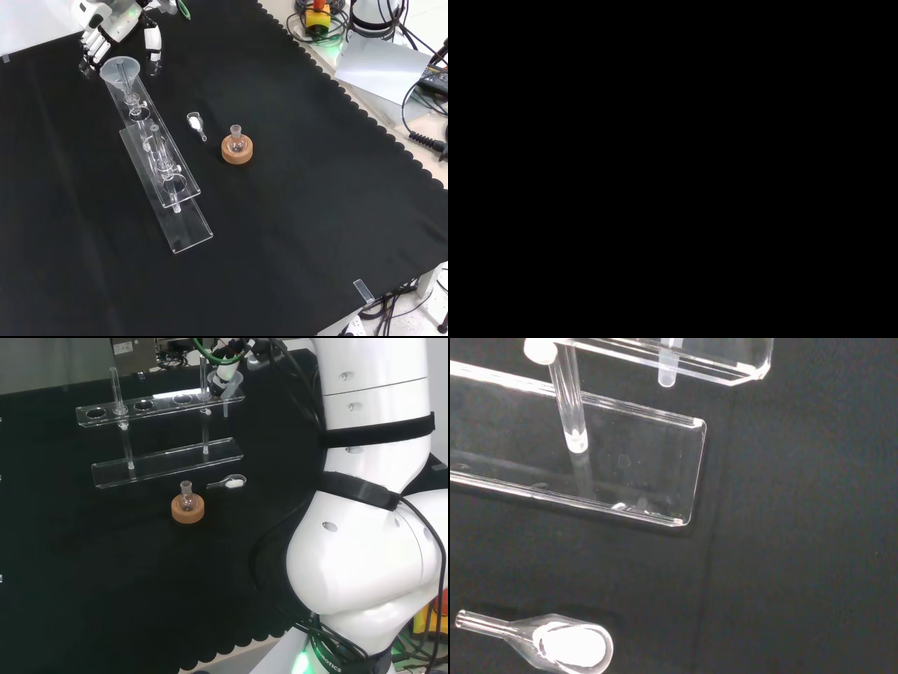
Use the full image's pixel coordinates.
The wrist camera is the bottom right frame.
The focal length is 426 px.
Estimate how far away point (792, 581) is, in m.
0.34
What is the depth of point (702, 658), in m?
0.31
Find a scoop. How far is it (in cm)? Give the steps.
Position in the image: (554, 646)
Opposite edges: (455, 619), (611, 656)
Span in pixels = sqrt((611 - 455)^2 + (656 - 619)^2) = 160 px
Physical span ≈ 10.6 cm
Depth = focal length * physical span / span in pixels = 426 * 10.6 / 160 = 28.2 cm
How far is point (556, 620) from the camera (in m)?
0.28
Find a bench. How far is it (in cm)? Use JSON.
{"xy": [800, 548], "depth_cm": 34.5}
